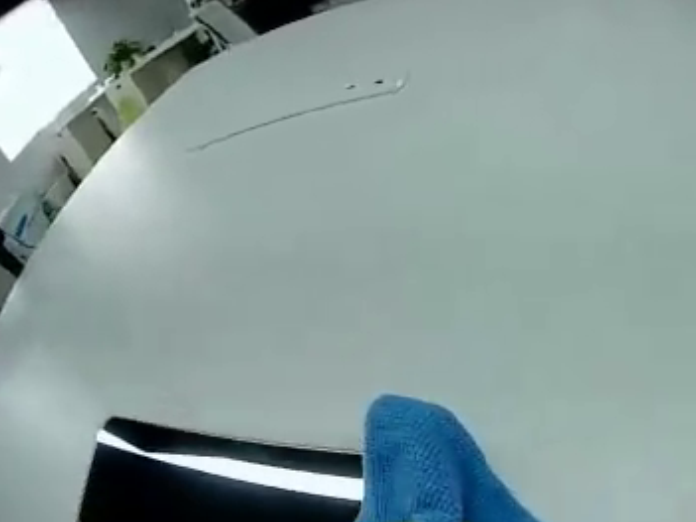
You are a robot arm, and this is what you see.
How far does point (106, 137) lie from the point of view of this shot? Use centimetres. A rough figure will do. 393 centimetres.
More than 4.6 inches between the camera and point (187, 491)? Yes.
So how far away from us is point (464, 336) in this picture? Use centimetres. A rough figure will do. 19 centimetres.
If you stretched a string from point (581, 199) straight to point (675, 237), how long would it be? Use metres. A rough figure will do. 0.06 metres.
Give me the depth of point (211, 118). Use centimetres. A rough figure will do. 56 centimetres.
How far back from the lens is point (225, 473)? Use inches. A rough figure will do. 7 inches.
